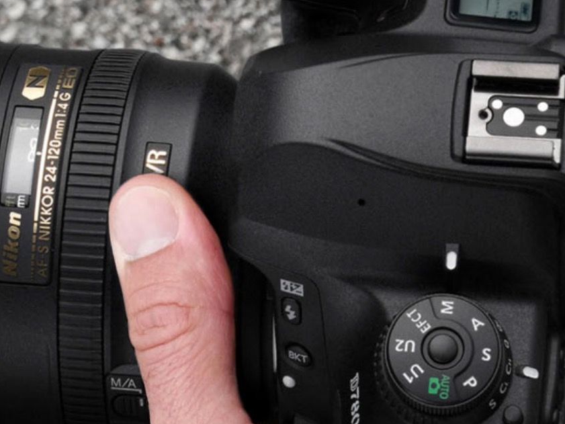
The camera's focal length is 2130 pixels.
the depth at the mode dial seen at x=448, y=357, in centimeters? No need to be exact. Reply in plain English.
=> Depth: 40 cm.
depth of the point at x=184, y=159
[centimeters] No need to be exact. Reply in plain English.
=> It's about 44 cm away.
The point at x=127, y=174 is how far from the camera, in centimeters? No need to be exact. Reply in plain English.
=> The point at x=127, y=174 sits about 44 cm away.
Could you work out the distance between the mode dial seen at x=448, y=357 and the point at x=304, y=395, in centimeters? No need to be exact. Reply in plain English.
=> Around 4 cm.
Looking at this photo, what's the depth of the point at x=304, y=395, in centimeters? No need to be exact. Reply in plain English.
=> The depth is 43 cm.
At what distance from the camera does the point at x=258, y=203 appear, in centimeters? No need to be exact. Reply in plain English.
=> Estimated at 42 cm.
